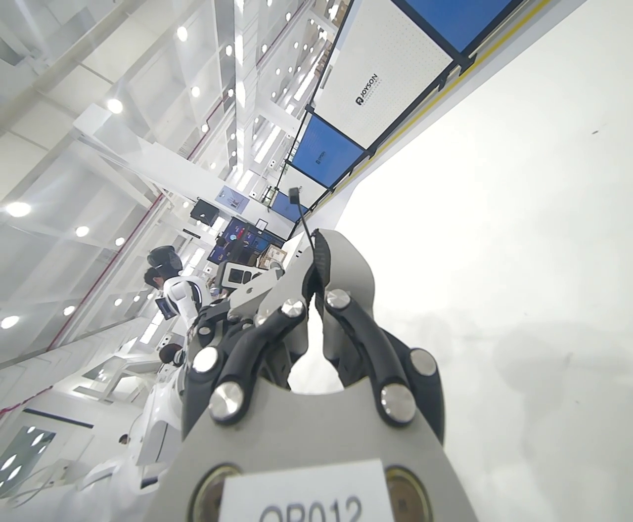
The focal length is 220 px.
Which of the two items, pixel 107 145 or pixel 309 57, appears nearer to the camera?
pixel 107 145

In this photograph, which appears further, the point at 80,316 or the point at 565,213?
the point at 80,316

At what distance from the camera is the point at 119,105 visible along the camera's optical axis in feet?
10.078

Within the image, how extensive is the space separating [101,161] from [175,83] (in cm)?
170.5

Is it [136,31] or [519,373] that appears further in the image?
[136,31]

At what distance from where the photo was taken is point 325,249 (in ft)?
0.358

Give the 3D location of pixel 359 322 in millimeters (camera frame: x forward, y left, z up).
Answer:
(78, -10, -28)

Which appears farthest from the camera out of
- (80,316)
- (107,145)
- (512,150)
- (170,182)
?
(80,316)

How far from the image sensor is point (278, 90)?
5351 mm

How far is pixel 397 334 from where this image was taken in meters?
0.262

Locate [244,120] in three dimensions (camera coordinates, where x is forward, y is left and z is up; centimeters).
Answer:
(506.0, 202.4, 286.3)

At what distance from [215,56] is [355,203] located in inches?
198.23

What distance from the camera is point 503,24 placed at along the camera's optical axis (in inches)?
55.86

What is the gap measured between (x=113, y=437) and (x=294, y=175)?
530.2 centimetres

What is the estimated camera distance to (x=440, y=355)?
202mm

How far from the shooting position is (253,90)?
4719 mm

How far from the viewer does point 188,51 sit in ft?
11.401

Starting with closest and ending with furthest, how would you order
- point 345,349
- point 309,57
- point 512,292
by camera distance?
1. point 345,349
2. point 512,292
3. point 309,57

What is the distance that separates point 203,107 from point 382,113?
387.4cm

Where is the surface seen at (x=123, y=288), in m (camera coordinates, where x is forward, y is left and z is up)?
(4.783, 4.535, -0.951)

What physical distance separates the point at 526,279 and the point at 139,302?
7020 mm

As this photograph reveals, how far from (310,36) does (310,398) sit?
23.614ft

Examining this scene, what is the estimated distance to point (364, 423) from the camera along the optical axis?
55 millimetres
